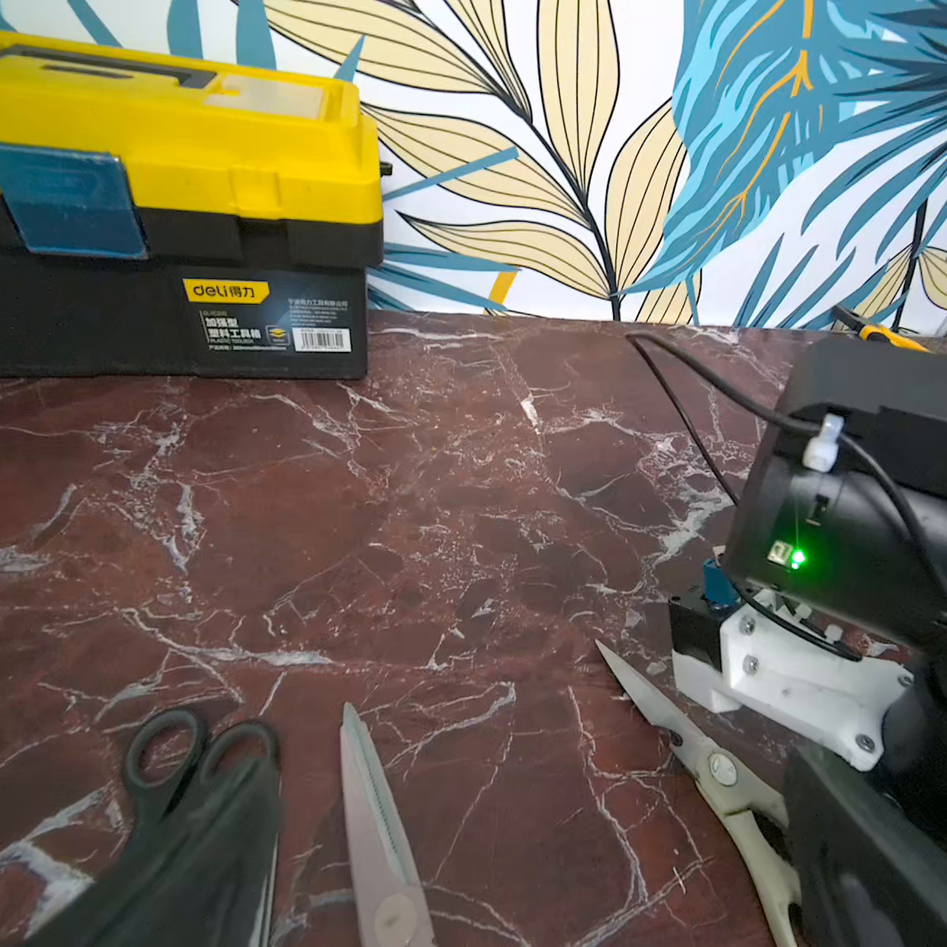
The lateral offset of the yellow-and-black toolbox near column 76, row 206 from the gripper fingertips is 270mm to the left.
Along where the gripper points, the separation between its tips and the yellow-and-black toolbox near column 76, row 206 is 286mm.
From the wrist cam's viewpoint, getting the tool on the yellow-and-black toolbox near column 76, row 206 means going up.
